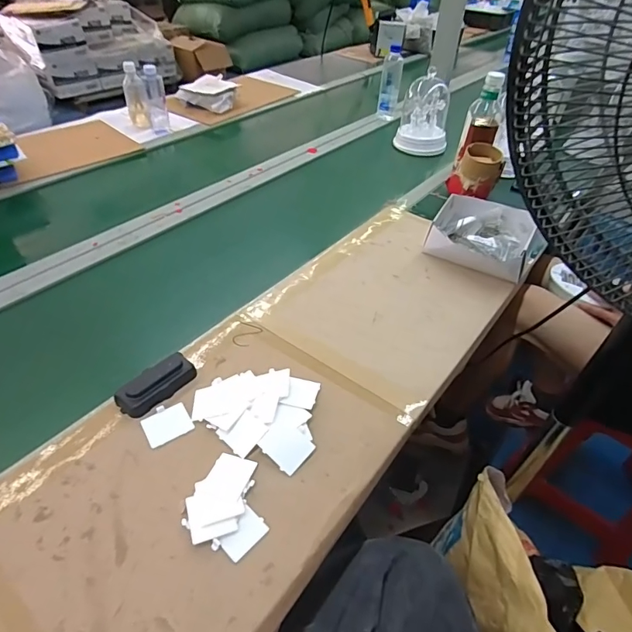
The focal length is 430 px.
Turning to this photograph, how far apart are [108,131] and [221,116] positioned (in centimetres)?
36.3

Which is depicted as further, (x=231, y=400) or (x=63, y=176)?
(x=63, y=176)

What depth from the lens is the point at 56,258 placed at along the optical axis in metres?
0.835

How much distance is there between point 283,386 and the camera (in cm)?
59.4

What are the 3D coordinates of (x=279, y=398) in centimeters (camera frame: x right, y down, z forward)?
(-4.8, 11.0, 57.6)

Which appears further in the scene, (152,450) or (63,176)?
(63,176)

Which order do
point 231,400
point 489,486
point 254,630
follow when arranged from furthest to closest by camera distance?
1. point 489,486
2. point 231,400
3. point 254,630

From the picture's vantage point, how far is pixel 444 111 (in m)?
1.268

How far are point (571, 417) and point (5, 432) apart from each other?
94.3 centimetres

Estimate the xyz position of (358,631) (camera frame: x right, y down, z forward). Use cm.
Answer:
(4.7, 34.1, 46.9)

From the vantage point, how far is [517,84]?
0.345 metres

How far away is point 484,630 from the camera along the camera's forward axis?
1.948 feet

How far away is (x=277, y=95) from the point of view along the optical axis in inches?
64.29

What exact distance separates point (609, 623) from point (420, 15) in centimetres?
264.6

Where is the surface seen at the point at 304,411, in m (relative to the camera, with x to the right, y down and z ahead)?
(-0.015, 0.126, 0.572)

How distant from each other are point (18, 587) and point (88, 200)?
101.8 centimetres

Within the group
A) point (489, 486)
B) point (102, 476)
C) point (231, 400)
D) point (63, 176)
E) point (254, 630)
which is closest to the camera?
point (254, 630)

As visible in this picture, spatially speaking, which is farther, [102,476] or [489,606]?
[489,606]

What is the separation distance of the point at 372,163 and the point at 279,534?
1096mm

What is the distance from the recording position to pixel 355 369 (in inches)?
25.94

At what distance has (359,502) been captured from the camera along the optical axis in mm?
504

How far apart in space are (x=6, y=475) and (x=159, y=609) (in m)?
0.250

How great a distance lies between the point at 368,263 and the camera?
0.845m
